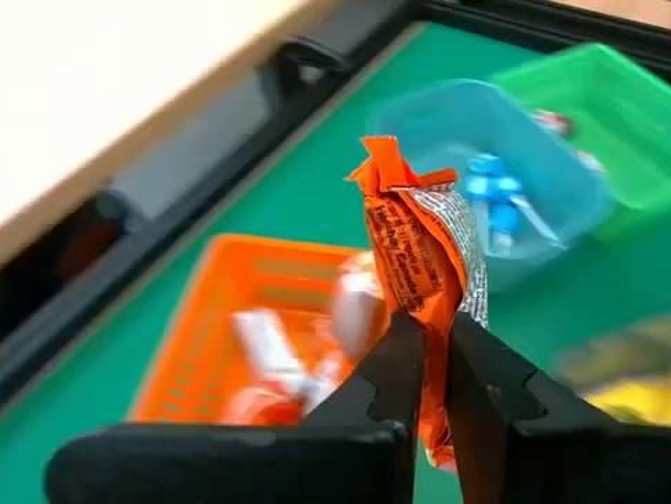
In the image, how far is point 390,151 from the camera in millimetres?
100

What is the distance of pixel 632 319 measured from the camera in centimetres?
27.1

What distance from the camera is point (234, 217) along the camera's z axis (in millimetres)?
354

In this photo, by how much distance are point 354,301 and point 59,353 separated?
19.7 centimetres

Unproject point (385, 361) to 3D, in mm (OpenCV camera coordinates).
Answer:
(9, 19, 77)

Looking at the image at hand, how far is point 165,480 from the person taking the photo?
38 mm

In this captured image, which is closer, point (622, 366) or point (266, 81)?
point (622, 366)

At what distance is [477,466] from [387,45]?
485 millimetres

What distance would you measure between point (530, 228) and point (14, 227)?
1.237 ft

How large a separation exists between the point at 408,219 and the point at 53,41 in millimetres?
545

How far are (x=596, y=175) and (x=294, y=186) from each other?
0.715ft

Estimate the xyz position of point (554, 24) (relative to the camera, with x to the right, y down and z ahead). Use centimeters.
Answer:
(23.6, -24.5, 47.0)

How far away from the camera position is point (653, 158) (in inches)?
13.20

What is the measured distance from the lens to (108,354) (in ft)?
0.972

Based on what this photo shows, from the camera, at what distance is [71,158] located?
0.380 meters

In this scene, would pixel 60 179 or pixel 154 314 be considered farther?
pixel 60 179

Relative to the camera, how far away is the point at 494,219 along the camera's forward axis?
1.016ft

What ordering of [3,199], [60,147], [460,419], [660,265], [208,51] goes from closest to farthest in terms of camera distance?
[460,419] → [660,265] → [3,199] → [60,147] → [208,51]

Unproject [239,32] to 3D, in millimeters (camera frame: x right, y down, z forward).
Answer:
(-98, -227, 478)

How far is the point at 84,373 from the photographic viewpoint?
29.0 cm

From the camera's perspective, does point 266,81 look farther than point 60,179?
Yes

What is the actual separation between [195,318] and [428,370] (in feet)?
0.594

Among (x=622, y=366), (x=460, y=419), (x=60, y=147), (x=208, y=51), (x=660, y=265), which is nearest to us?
(x=460, y=419)
